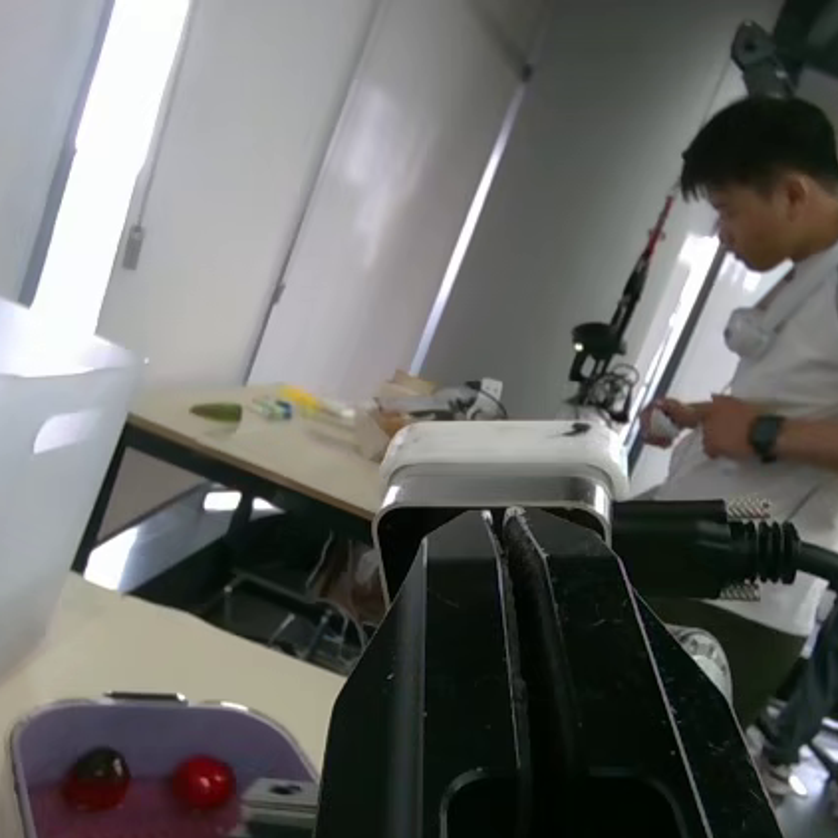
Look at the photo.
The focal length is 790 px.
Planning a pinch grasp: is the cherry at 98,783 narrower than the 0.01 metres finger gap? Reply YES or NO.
NO.
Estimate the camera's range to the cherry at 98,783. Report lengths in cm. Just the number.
38.5
